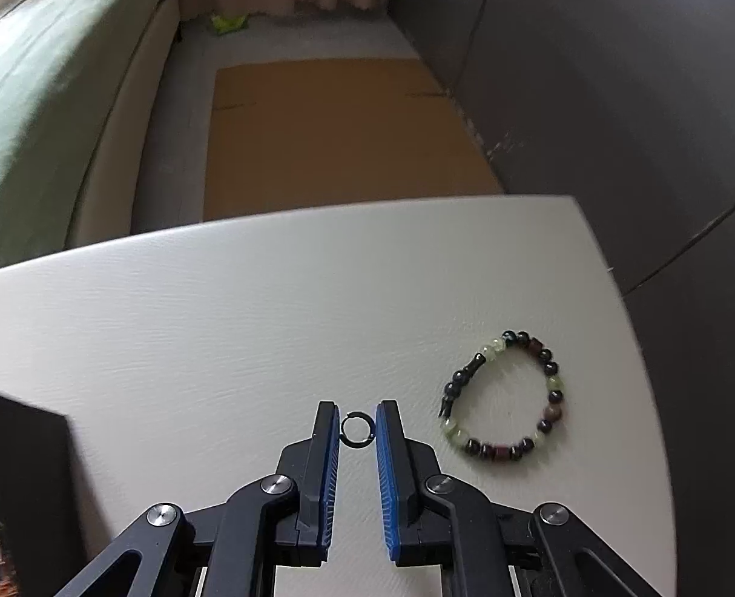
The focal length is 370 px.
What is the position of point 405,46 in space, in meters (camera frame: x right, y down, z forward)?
(0.140, -0.893, 1.097)

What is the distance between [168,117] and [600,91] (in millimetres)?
1004

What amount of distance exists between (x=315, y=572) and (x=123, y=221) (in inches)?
23.85

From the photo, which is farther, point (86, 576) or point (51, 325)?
point (51, 325)

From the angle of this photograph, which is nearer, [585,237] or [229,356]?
[229,356]

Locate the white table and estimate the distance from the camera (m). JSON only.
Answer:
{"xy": [207, 336], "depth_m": 0.160}

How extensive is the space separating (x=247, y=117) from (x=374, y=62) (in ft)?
1.536

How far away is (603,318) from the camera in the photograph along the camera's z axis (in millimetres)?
189

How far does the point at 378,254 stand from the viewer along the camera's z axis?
18.9cm

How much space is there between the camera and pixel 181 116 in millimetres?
827

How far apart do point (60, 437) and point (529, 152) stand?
33.42 inches

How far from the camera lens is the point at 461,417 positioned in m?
0.159

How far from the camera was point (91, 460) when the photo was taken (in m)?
0.126

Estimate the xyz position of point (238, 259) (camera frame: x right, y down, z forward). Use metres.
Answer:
(-0.064, -0.020, 0.178)

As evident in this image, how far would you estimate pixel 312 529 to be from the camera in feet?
0.222

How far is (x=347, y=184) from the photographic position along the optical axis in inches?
30.38

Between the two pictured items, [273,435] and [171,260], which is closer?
[273,435]

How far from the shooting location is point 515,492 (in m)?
0.146
